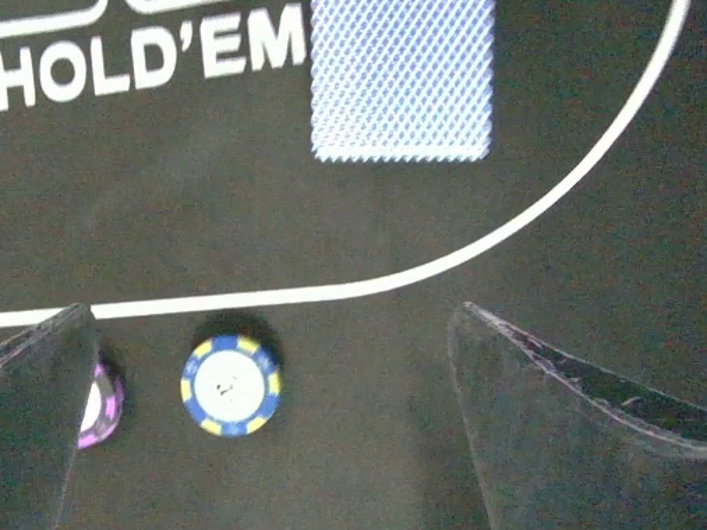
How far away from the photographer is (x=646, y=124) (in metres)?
0.237

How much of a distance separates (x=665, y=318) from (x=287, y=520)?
0.547 feet

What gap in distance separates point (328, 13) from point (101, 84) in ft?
0.330

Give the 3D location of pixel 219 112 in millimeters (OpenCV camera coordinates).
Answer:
(-55, -63, 240)

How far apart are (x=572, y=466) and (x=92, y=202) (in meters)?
0.214

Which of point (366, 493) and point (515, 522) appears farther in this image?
point (366, 493)

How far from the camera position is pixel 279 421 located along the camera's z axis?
0.247 meters

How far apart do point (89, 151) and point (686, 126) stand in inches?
9.21

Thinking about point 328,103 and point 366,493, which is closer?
point 328,103

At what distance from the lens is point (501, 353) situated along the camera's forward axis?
0.119m

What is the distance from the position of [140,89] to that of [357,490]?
0.188m

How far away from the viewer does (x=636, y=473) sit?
77mm

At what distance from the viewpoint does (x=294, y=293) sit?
0.244m

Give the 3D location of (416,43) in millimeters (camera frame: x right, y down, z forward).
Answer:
(22, -81, 221)

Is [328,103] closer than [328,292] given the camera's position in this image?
Yes

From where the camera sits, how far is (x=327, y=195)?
241 millimetres

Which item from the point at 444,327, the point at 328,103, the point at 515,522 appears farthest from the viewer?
the point at 444,327

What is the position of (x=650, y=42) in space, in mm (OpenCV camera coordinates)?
(109, -83, 236)

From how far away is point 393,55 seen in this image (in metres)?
0.221

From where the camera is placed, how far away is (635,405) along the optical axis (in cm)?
9.1

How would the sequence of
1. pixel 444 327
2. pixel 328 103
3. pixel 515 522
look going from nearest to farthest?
pixel 515 522 → pixel 328 103 → pixel 444 327

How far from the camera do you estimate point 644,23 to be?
0.772 ft

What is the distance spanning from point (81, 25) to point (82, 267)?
103mm
